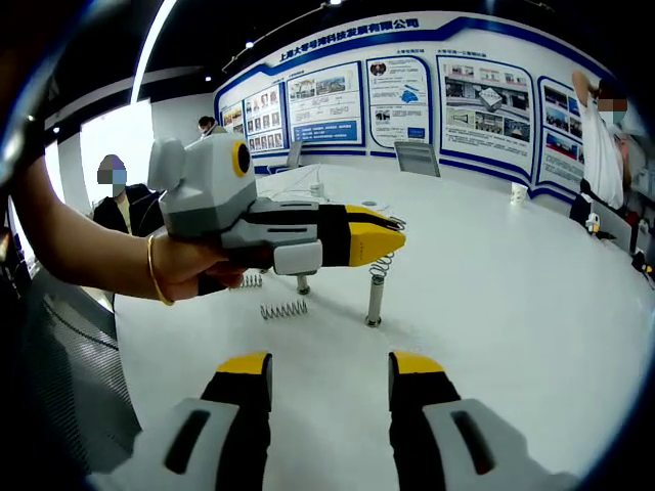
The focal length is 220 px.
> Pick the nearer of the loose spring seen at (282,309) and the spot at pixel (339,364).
Looks like the spot at pixel (339,364).
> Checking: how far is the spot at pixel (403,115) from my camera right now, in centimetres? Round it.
I'd estimate 175 cm.
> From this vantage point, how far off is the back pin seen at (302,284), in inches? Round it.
I'd estimate 10 in.
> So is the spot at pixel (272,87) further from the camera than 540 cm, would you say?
No.
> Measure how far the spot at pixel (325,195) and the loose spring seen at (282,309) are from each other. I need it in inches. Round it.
Roughly 17 in in a straight line.
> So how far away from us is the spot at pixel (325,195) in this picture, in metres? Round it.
The depth is 0.60 m.
